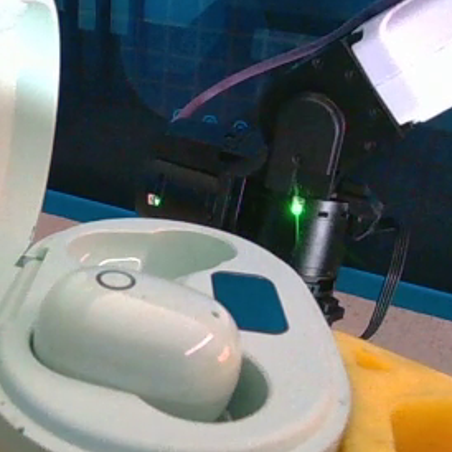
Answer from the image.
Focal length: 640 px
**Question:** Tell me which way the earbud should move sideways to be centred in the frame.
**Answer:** right

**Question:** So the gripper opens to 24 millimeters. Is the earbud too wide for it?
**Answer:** nope

